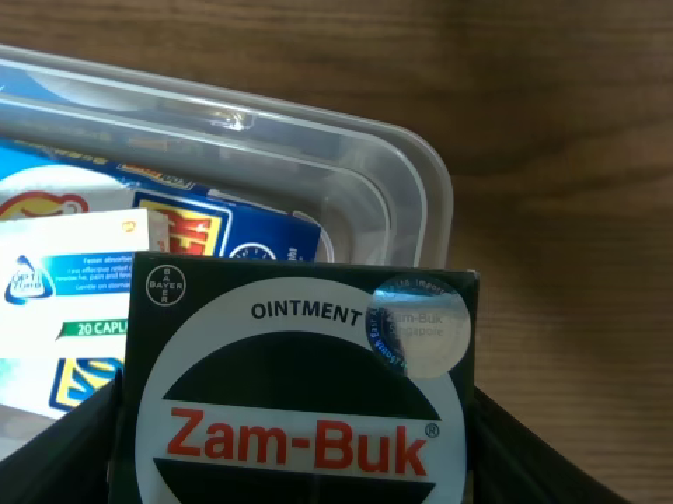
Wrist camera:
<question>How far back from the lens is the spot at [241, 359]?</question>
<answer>7.7 centimetres</answer>
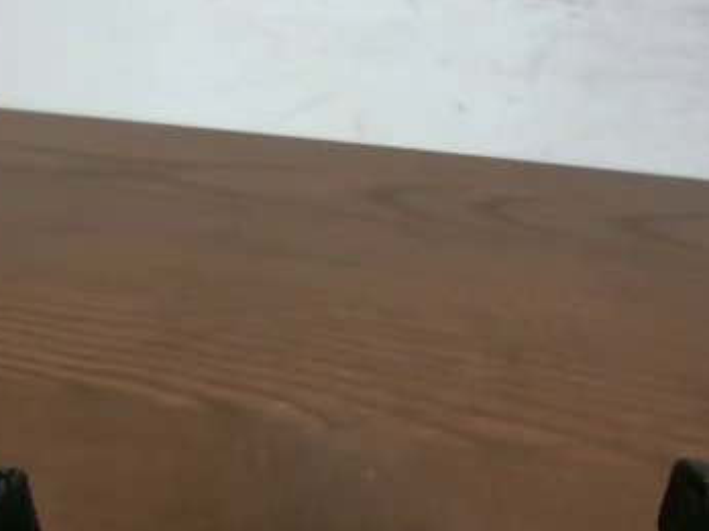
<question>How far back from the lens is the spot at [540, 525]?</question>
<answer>29.0 centimetres</answer>
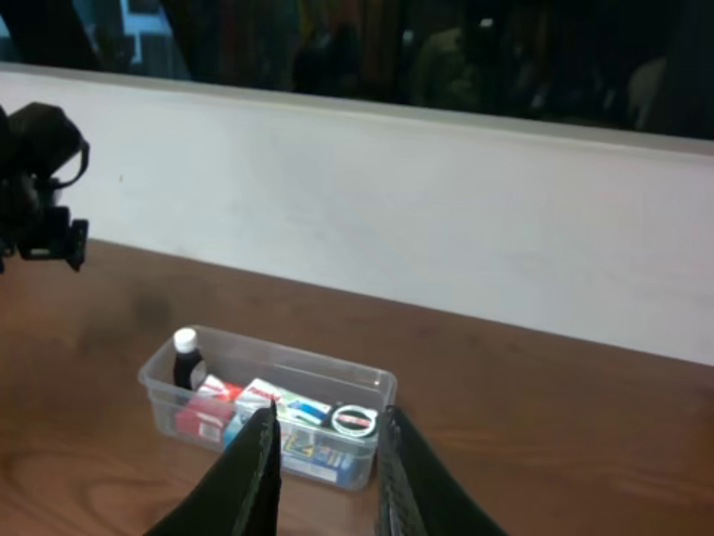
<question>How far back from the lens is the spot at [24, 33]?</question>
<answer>96.9 centimetres</answer>
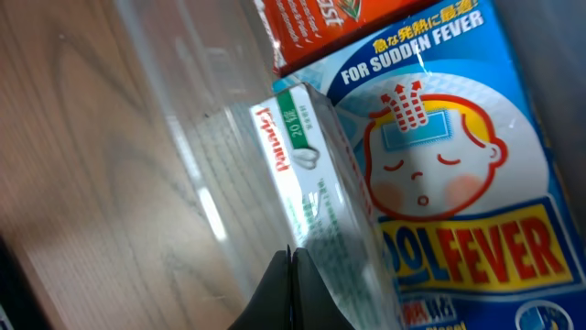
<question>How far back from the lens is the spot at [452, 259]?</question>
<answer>13.6 centimetres</answer>
